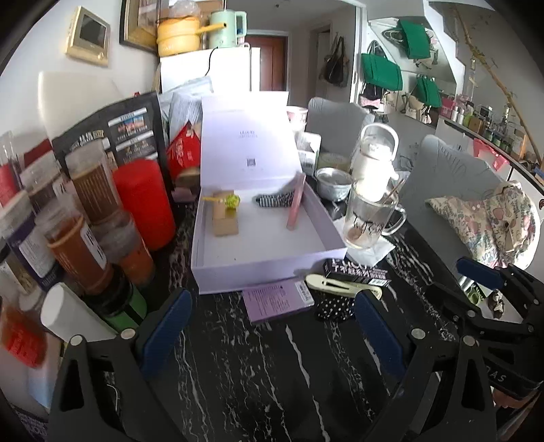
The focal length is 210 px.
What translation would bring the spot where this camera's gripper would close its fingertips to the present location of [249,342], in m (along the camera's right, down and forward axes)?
(-0.027, 0.107, 0.106)

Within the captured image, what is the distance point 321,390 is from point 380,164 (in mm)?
445

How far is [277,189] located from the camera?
44.9 centimetres

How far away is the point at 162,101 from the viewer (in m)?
0.509

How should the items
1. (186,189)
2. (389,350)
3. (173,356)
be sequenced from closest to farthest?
(389,350) → (173,356) → (186,189)

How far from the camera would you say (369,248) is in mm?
361

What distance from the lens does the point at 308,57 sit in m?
2.281

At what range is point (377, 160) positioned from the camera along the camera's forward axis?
407mm

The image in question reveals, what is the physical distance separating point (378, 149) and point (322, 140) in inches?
19.90

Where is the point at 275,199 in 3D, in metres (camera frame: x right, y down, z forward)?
(0.011, -0.066, 0.440)

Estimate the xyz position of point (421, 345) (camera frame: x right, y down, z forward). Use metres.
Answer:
(0.059, 0.045, 0.056)

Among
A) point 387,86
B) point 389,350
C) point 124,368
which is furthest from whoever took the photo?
point 387,86

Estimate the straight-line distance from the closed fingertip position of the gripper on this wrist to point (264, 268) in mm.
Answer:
145

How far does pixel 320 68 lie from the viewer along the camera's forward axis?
7.049 ft

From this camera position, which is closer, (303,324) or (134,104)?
(303,324)

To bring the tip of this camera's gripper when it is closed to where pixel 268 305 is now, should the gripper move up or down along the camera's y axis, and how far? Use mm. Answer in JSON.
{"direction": "down", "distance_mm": 64}

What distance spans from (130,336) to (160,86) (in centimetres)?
113.0

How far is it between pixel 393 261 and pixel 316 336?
213 mm

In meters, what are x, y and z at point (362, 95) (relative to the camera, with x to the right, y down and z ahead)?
(0.869, -1.271, 1.530)

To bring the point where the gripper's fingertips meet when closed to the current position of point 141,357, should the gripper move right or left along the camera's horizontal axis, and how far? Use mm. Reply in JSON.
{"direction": "left", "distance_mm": 48}

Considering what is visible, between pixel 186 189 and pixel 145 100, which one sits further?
pixel 186 189

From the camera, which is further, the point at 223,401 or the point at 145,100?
the point at 145,100

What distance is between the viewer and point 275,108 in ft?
1.598

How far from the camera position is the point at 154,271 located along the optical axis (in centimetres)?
30.3

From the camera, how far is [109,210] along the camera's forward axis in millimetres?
214

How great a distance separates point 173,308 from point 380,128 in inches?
20.06

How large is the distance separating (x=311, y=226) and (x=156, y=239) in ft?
0.963
